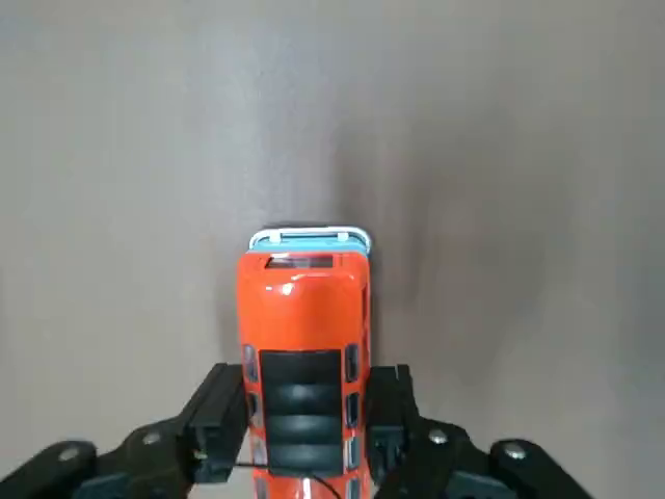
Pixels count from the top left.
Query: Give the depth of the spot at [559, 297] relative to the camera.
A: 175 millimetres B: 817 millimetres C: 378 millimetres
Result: A: 175 millimetres
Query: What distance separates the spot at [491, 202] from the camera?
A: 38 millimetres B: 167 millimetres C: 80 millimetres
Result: B: 167 millimetres
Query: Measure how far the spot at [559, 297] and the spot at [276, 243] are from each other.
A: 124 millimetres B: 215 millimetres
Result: A: 124 millimetres
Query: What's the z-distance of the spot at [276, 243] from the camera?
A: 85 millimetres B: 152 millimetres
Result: B: 152 millimetres
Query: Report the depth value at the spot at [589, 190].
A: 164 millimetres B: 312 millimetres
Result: A: 164 millimetres
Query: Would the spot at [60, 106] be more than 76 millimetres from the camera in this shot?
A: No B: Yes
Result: B: Yes
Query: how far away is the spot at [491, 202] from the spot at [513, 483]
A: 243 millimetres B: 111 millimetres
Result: B: 111 millimetres
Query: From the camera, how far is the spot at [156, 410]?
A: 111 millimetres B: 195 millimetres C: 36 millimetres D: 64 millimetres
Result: B: 195 millimetres
